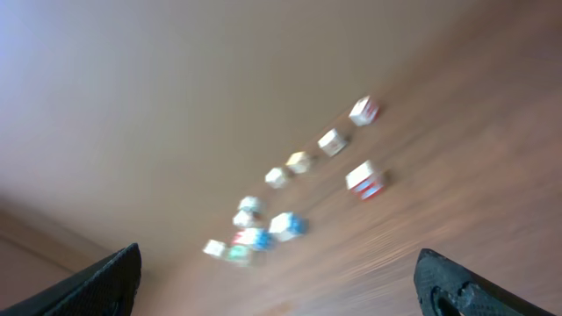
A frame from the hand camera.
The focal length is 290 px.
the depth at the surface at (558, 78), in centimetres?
The depth is 26.7 cm.
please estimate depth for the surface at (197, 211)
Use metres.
That's 0.831 m.
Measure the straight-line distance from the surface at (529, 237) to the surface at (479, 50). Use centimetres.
I get 28.3 cm.
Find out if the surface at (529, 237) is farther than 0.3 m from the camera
No.
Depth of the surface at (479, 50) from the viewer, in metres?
About 0.380 m.
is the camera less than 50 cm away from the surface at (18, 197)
No.
